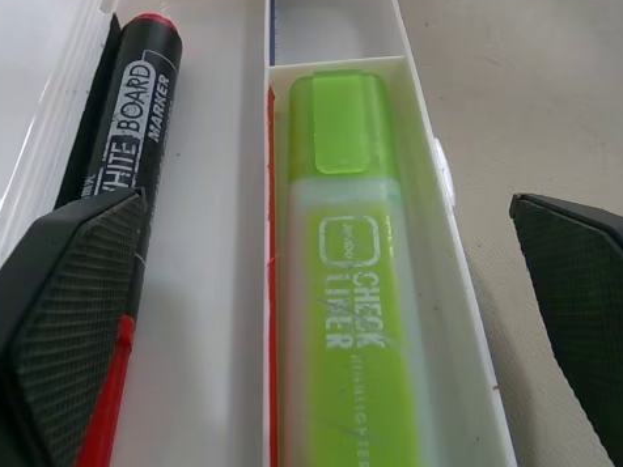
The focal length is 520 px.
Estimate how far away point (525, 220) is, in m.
0.099
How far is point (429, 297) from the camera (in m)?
0.108
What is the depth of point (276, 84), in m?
0.138
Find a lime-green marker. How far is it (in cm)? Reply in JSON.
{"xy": [355, 412], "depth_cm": 8.8}
